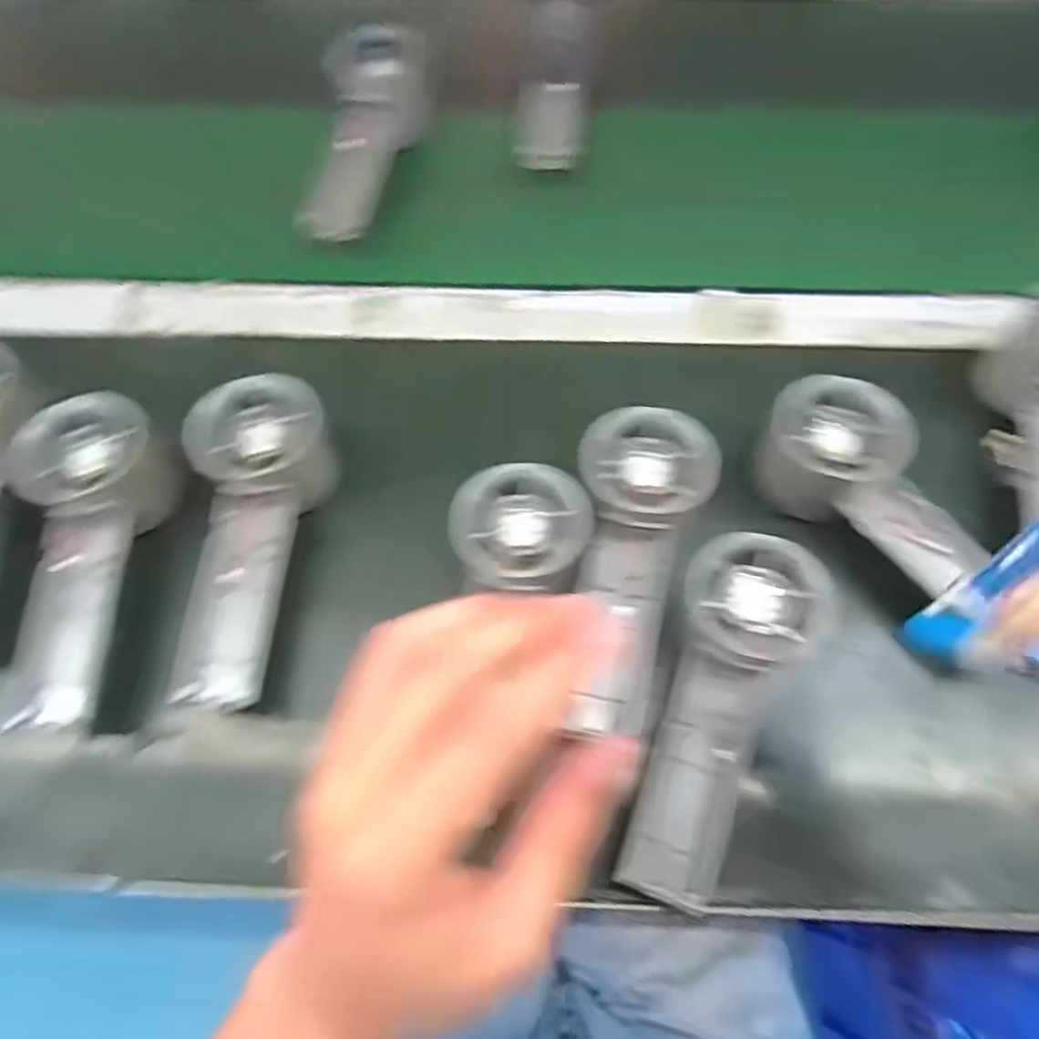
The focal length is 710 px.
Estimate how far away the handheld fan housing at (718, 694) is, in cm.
31.3
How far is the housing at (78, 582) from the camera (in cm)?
36.3
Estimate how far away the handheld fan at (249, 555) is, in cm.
36.1
